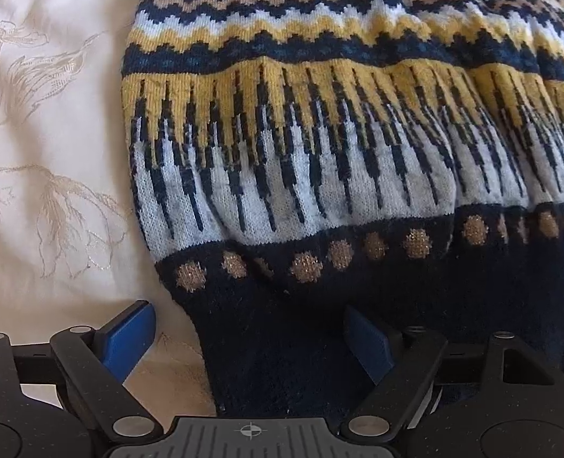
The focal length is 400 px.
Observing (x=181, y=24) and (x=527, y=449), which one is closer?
(x=527, y=449)

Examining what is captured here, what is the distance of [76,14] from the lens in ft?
0.609

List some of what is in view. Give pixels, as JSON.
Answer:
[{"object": "sweater", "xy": [361, 86]}]

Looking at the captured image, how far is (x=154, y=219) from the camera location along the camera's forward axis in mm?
154

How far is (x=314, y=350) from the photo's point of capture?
150 mm

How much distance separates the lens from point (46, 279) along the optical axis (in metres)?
0.152

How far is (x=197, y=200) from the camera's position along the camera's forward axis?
0.516 feet

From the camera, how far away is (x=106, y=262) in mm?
155

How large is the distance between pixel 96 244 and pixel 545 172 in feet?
0.699

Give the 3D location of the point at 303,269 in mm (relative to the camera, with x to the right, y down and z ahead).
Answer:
(8, 16, 154)

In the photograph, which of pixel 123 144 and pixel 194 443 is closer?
pixel 194 443

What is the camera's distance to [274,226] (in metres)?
0.157

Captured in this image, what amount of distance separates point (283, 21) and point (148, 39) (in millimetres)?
72

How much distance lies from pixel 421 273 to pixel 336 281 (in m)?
0.036

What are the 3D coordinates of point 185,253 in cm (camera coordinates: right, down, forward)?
(-3.8, 1.0, 15.3)

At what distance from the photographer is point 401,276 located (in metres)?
0.156

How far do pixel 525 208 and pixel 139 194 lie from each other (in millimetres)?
173

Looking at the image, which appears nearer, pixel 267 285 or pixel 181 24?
pixel 267 285
